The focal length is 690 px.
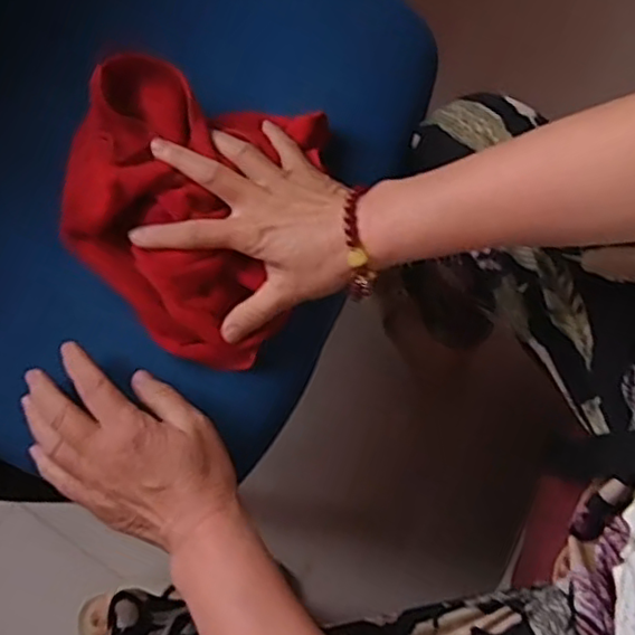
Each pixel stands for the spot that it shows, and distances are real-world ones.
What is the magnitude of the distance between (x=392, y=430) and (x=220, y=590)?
62.2 centimetres

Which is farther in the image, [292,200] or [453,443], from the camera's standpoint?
[453,443]

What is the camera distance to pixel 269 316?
0.469m

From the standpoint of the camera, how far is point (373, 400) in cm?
99.3

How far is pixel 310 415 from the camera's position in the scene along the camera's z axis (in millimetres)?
967

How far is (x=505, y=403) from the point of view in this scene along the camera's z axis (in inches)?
39.78

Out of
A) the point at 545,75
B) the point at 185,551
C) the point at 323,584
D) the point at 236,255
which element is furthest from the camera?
the point at 545,75

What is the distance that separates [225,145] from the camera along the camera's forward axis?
19.09 inches

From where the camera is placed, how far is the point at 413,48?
0.594m

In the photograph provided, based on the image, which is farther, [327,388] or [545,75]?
[545,75]

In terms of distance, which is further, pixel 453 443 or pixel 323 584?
pixel 453 443

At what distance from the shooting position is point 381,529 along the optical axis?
37.23 inches

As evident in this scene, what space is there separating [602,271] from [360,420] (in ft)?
1.846

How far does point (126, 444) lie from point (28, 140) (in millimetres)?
430

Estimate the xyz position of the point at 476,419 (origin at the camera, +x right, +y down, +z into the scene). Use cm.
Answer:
(23.1, 14.7, 100.6)

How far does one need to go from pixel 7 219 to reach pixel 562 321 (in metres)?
0.539

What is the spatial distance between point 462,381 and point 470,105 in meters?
0.569

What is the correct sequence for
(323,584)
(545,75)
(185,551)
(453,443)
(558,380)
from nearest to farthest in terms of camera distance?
(185,551) → (558,380) → (323,584) → (453,443) → (545,75)

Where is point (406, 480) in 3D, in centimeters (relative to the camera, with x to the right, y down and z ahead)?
(12.4, 22.6, 97.5)

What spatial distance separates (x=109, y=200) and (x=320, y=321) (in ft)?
0.566

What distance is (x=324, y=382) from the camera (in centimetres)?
97.9

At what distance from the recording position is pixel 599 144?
1.143ft

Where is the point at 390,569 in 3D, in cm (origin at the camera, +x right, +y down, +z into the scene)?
(9.7, 33.1, 92.9)
